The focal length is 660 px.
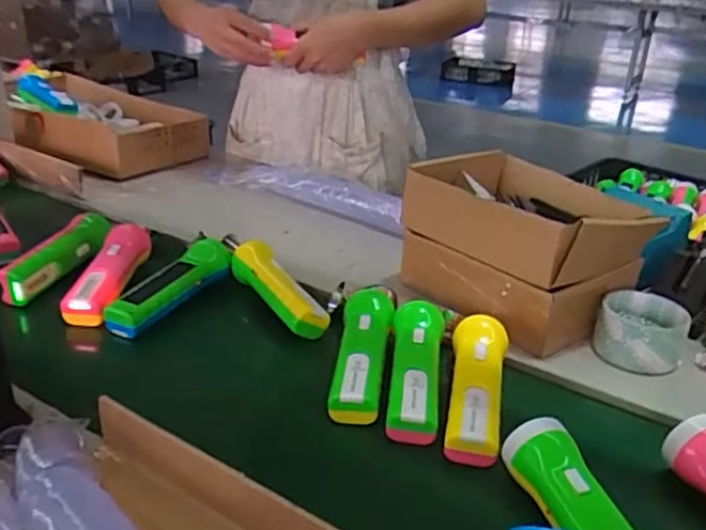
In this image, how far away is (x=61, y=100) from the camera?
1.164 meters

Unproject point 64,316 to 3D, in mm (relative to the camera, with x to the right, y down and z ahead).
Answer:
(-298, 54, 685)

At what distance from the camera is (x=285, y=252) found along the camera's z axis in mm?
918

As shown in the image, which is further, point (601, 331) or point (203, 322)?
point (203, 322)

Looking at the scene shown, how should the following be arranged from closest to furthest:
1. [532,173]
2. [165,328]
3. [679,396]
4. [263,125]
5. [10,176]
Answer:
1. [679,396]
2. [165,328]
3. [532,173]
4. [10,176]
5. [263,125]

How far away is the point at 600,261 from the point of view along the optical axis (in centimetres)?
66.6

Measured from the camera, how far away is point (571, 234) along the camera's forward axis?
616mm

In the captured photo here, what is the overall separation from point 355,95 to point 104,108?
0.545 metres

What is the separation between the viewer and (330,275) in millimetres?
863

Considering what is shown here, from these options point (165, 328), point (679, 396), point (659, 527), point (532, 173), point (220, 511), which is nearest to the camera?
point (220, 511)

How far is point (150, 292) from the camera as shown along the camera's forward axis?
28.06 inches

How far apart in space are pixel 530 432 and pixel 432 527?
0.398 feet

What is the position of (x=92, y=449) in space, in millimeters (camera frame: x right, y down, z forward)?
(-199, 141, 508)

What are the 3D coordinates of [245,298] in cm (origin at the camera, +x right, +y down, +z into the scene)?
(-12.8, 4.0, 79.1)

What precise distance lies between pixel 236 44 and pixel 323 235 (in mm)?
354

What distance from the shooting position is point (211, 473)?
0.453 meters

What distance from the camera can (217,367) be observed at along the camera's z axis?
27.82 inches

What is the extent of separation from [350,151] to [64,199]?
461 millimetres

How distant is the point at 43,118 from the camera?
1.106 metres

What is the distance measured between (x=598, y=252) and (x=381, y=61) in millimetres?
635

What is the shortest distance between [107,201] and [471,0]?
67.3cm

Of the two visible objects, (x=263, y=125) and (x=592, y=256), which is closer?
(x=592, y=256)

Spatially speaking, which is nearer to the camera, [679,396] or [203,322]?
[679,396]
